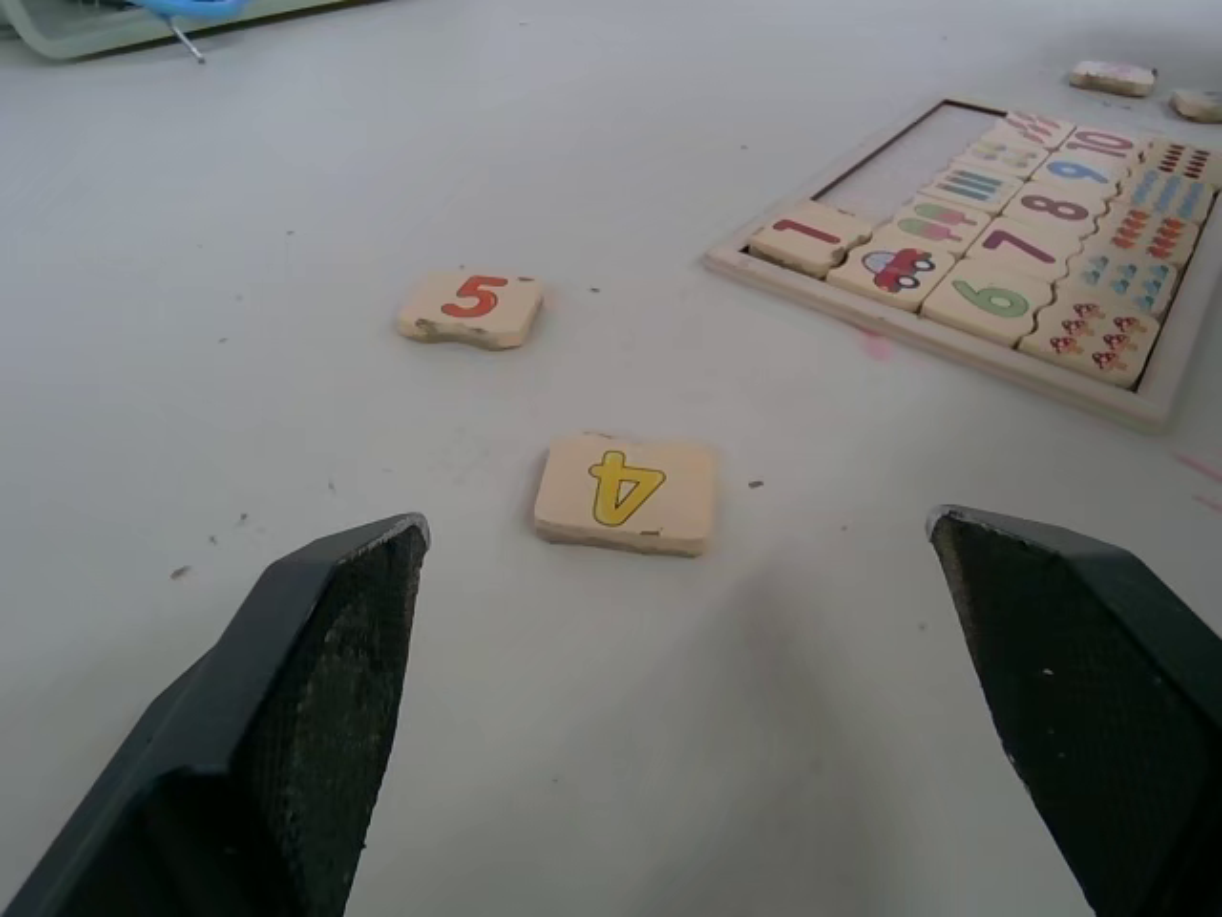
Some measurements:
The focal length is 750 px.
Question: Looking at the picture, what's the actual width of the tile at pixel (613, 491)? Use cm.
Answer: 3.5 cm

Question: Tell me the distance between the camera and the tile at pixel (613, 491). Use cm.
Answer: 15.0 cm

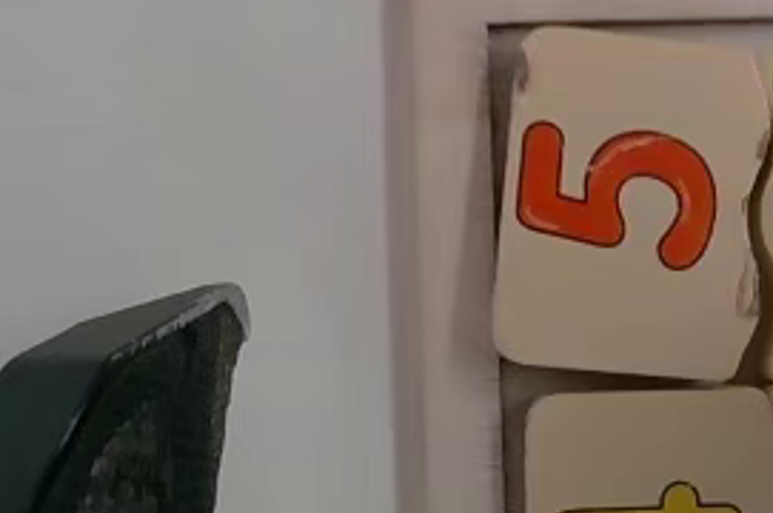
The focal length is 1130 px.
Question: Tell me the distance between the camera and the tile at pixel (640, 132). Use cm.
Answer: 12.2 cm

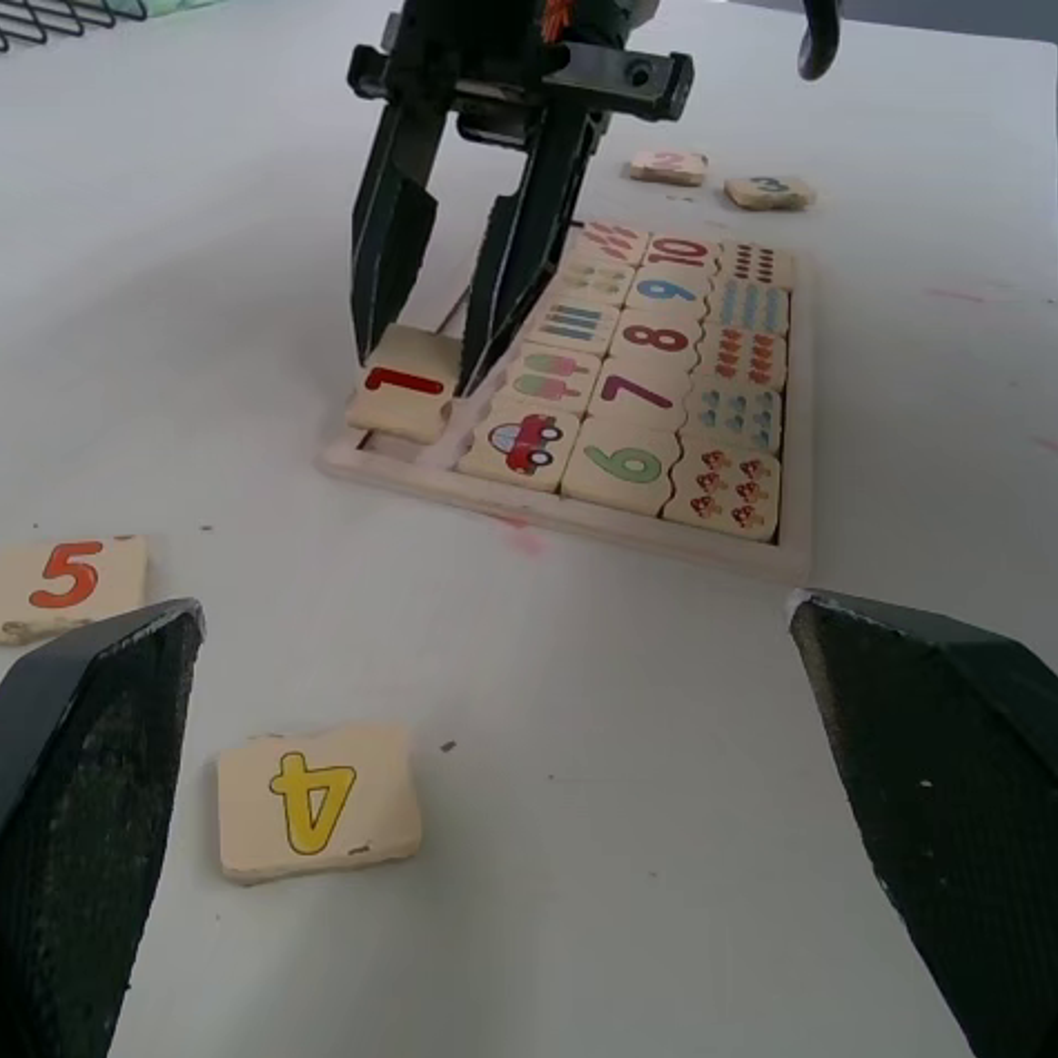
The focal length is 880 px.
Question: Tell me the distance between the camera and the tile at pixel (315, 802). Use cm.
Answer: 15.6 cm

